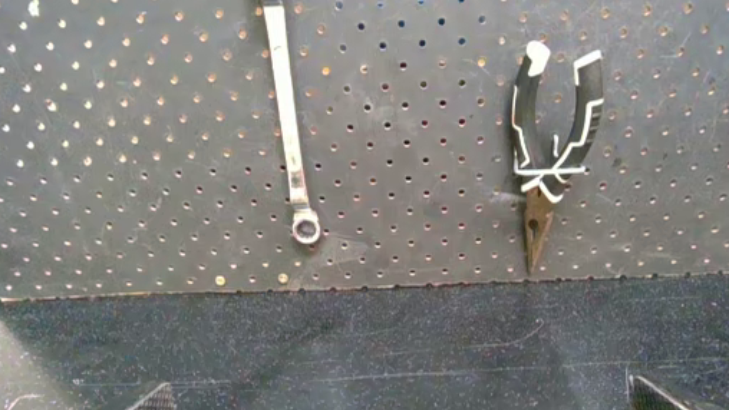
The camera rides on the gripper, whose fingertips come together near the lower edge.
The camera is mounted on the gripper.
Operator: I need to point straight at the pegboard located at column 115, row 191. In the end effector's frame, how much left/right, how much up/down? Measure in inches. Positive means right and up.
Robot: (-8.8, -2.0)
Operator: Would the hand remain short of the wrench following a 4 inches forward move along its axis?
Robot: Yes.
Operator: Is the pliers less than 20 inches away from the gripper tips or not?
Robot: Yes.
